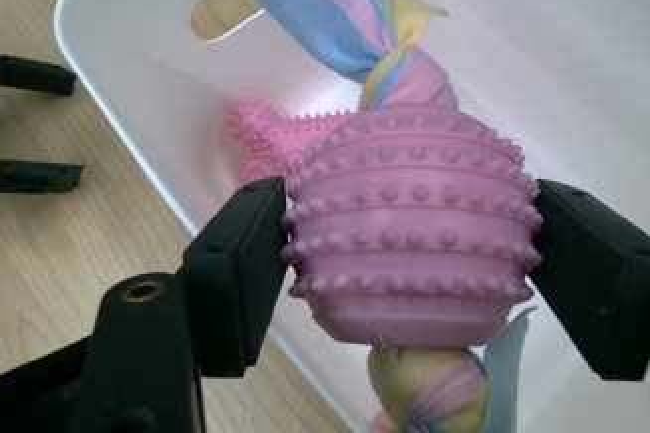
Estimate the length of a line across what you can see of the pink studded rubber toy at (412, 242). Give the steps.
True size ≈ 4.4 cm
Opposite edges: (412, 106), (412, 344)
Apparent size = 344 − 106 = 238 px
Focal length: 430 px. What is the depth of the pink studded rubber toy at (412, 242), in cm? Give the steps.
Depth = focal length × true size ÷ apparent size = 430 × 4.4 ÷ 238 = 7.9 cm
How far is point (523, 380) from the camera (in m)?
0.23
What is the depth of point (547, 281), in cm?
9.2
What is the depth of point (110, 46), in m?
0.17
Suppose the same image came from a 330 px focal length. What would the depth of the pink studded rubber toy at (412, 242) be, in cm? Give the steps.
Depth = focal length × true size ÷ apparent size = 330 × 4.4 ÷ 238 = 6.1 cm
